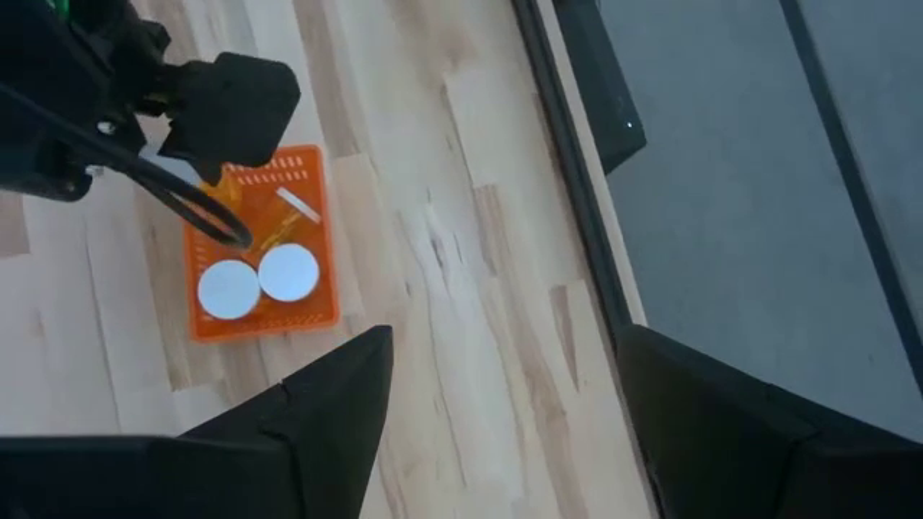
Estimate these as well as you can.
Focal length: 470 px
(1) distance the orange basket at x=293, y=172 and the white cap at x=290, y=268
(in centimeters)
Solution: It's about 10.6 cm.
